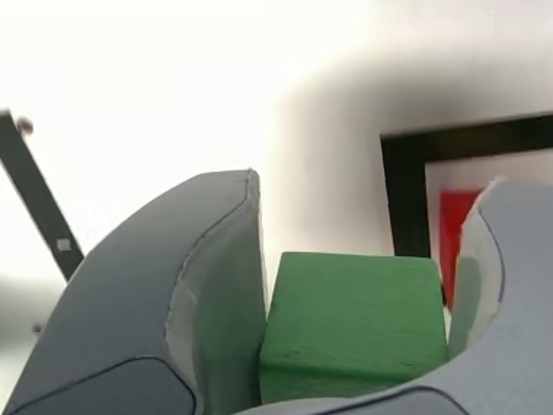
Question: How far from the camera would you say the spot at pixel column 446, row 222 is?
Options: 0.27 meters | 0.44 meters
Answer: 0.27 meters

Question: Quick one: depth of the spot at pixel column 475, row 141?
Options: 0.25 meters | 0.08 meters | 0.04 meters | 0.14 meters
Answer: 0.25 meters

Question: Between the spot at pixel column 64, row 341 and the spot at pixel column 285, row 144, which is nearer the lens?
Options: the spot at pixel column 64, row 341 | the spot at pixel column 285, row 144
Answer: the spot at pixel column 64, row 341

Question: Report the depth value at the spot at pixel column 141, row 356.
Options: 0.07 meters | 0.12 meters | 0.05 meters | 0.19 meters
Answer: 0.07 meters

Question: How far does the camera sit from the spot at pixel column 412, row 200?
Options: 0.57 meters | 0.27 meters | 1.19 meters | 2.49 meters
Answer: 0.27 meters

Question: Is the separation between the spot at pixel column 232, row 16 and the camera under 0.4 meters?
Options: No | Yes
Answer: Yes

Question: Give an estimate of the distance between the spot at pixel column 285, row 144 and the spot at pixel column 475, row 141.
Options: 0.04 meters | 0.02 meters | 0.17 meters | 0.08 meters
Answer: 0.08 meters

